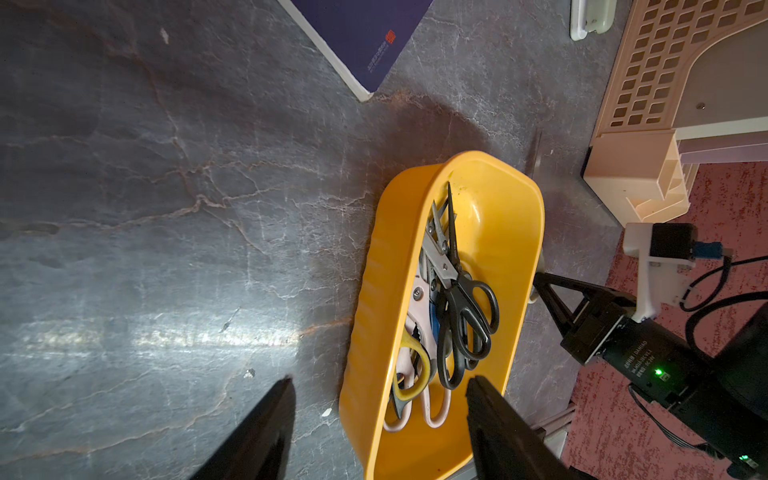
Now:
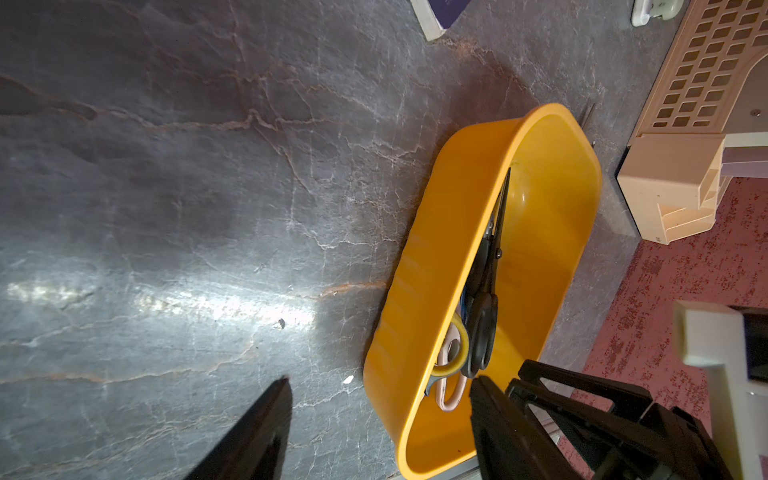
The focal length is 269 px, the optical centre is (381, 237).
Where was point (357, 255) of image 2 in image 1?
[319, 299]
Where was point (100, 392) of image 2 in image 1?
[85, 461]
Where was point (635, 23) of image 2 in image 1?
[574, 38]
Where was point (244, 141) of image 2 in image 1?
[195, 222]
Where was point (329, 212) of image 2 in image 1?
[285, 266]
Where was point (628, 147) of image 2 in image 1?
[590, 147]
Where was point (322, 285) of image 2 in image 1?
[287, 331]
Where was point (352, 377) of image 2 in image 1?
[330, 409]
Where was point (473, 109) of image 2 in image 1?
[417, 149]
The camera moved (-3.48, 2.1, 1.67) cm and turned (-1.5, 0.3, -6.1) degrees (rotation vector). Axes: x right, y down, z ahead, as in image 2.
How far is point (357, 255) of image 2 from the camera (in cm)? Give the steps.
Same point in image 1: (319, 299)
Lens distortion: small
Corrected for the turn = (319, 299) rotated by (1.5, -0.3, 6.1) degrees = (312, 285)
Disparity in x = 312 − 357 = -45 px
Pixels from centre = 312 − 381 = -69 px
Depth = (focal length × move right − pixels from centre × move ahead) ÷ disparity = (269 × (-3.48) − (-69) × 1.67) ÷ (-45) = (-936.12 − (-115.23)) ÷ (-45) = -820.89 ÷ (-45) = 18.2 cm
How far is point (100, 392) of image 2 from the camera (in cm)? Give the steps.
Same point in image 1: (85, 461)
Lens distortion: small, but non-square pixels can throw off triangulation
Depth by eye ≈ 12.2 cm
